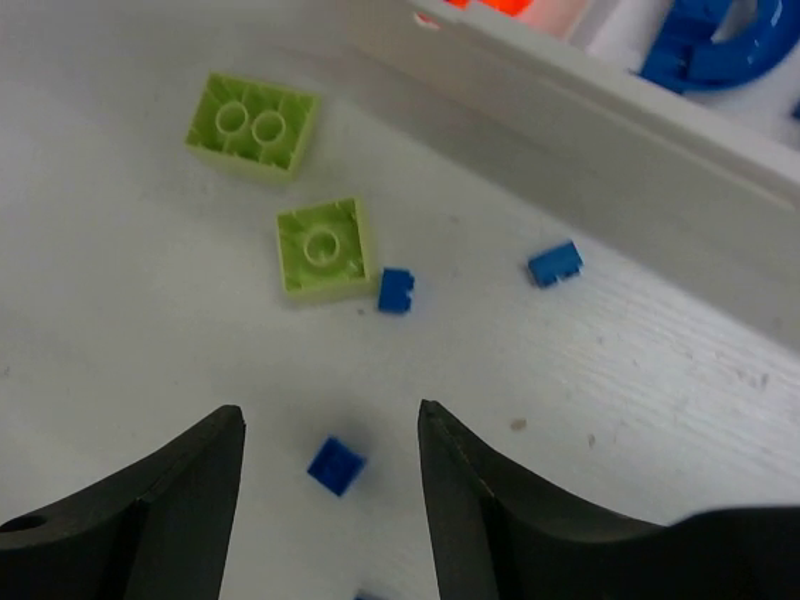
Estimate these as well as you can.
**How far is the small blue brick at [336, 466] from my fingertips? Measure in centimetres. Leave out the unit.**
6.0

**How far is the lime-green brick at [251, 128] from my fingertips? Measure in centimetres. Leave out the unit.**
12.4

